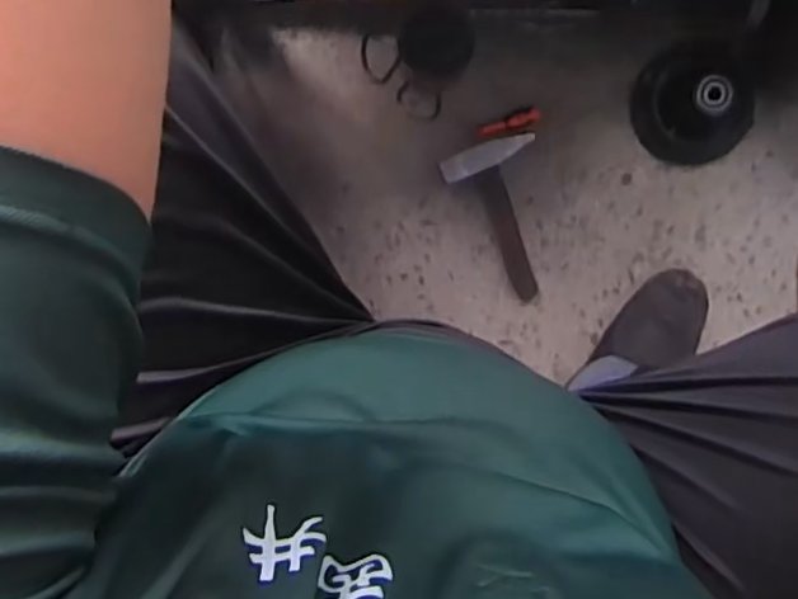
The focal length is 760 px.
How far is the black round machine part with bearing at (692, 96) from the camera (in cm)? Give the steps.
Edge pixels: (629, 104), (755, 104)
True size across the view ≈ 15.0 cm
Size in the image = 755 - 629 = 126 px
Distance = focal length · true size / size in the image = 760 · 15.0 / 126 = 90.5 cm
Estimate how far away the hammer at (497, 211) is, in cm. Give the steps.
Edge pixels: (520, 132), (524, 301)
True size across the view ≈ 20.5 cm
Size in the image = √((524 - 520)² + (301 - 132)²) = 169 px
Distance = focal length · true size / size in the image = 760 · 20.5 / 169 = 92.2 cm
